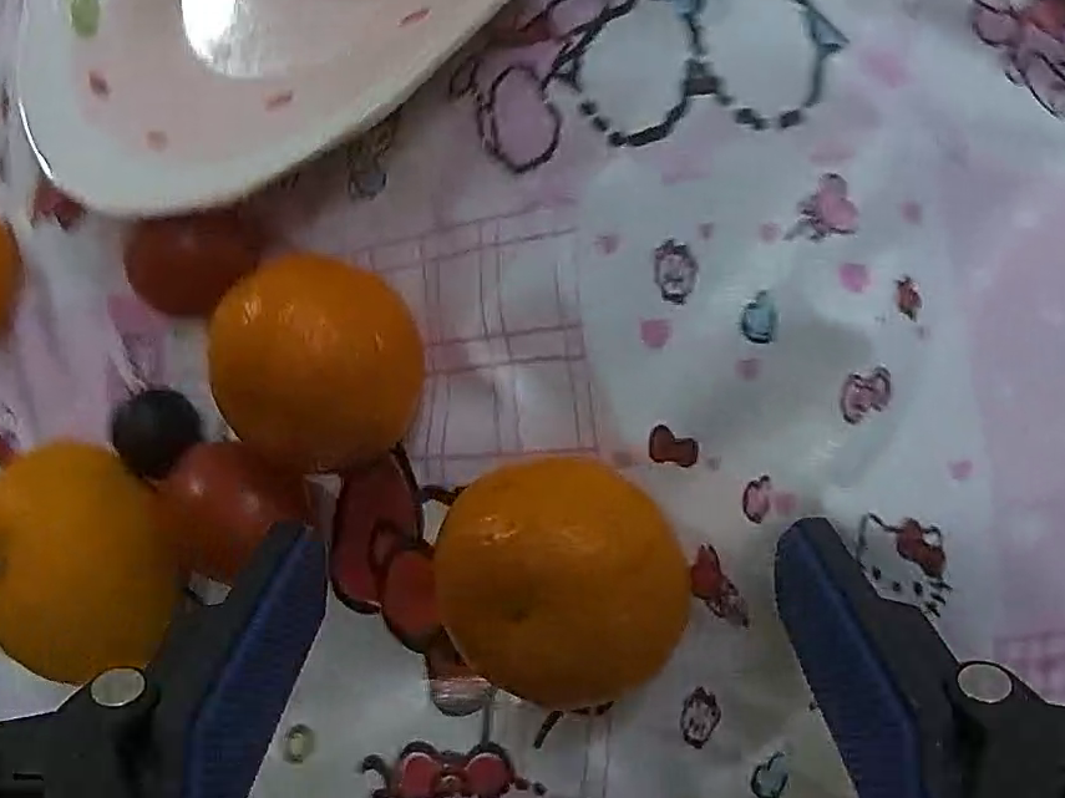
distance from the plate at (191, 59) to the smaller orange at (564, 582)? Answer in m.
Answer: 0.180
I'm about to grab the smaller orange at (564, 582). How wide is it? Answer in m.
Answer: 0.041
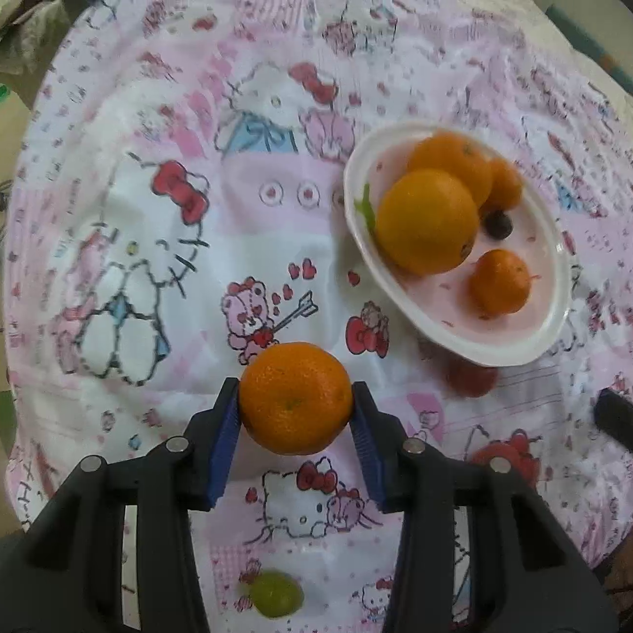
distance from the cloth at (180, 238) to the orange at (296, 390)? Answer in m.
Answer: 0.107
I'm about to grab the orange at (296, 390). How wide is it? Answer in m.
Answer: 0.042
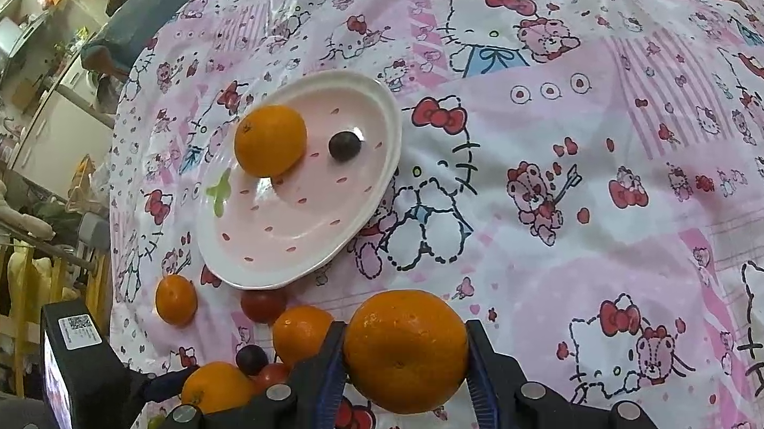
distance from the smaller orange at (177, 302) to the mandarin at (405, 348)? Answer in m.
Answer: 0.239
I'm about to grab the mandarin at (405, 348). How wide is it? Answer in m.
Answer: 0.039
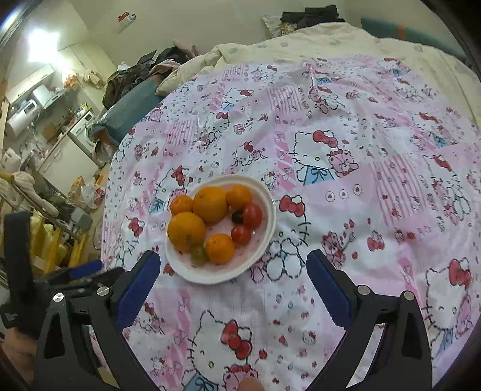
distance from the dark round fruit at (236, 217) to the green fruit at (199, 258)? Answer in m.
Answer: 0.087
